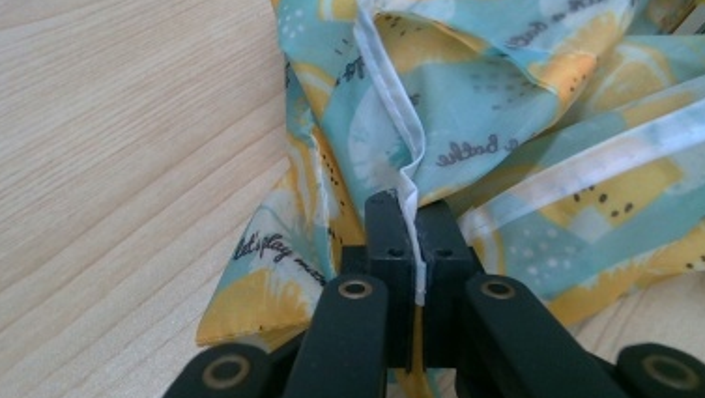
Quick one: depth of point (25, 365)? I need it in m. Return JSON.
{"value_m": 0.110}
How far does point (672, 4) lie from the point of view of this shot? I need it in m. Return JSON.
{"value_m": 0.125}
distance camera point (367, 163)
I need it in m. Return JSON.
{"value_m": 0.100}
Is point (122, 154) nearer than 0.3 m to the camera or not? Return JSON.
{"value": true}
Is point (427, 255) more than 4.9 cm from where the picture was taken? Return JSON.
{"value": true}
